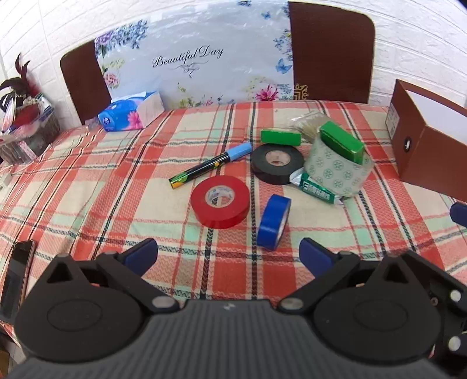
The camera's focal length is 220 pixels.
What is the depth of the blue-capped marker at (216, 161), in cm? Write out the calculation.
Physical size ≈ 14.0 cm
Edge pixels: (170, 183), (252, 145)
Size in the image = sqrt((252 - 170)^2 + (183 - 145)^2) = 90 px
Depth = focal length * physical size / size in the image = 220 * 14.0 / 90 = 34.2 cm
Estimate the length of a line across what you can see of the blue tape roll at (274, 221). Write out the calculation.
Physical size ≈ 5.4 cm
Edge pixels: (264, 247), (281, 196)
Size in the image = sqrt((281 - 264)^2 + (247 - 196)^2) = 54 px
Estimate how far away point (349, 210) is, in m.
0.250
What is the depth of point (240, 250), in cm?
23.3
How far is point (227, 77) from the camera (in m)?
0.469
